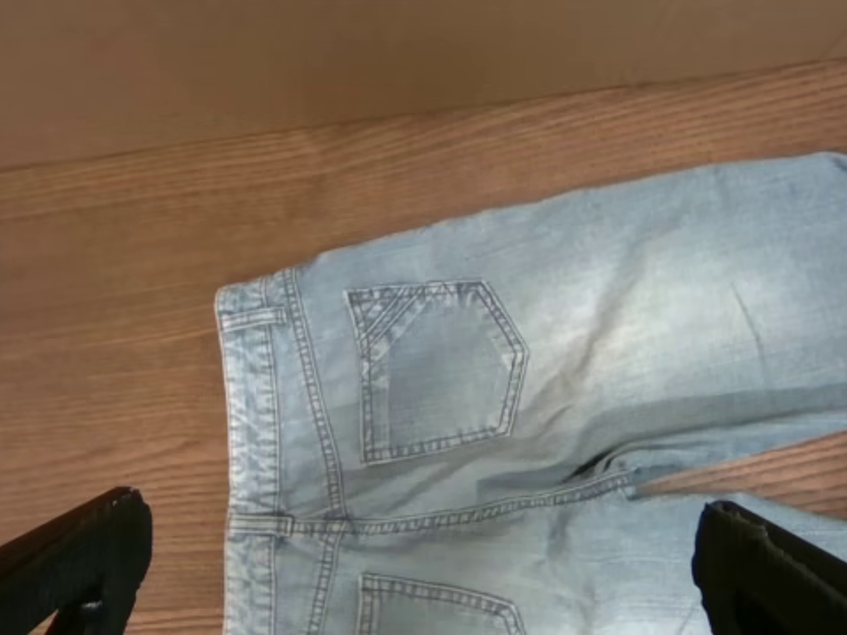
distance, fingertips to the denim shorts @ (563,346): 349 millimetres
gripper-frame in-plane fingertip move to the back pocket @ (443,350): 12 millimetres to the right; 142 millimetres down
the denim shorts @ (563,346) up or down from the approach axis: down
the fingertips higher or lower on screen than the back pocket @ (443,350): lower
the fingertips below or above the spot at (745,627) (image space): above
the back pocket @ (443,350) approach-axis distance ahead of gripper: 312 millimetres
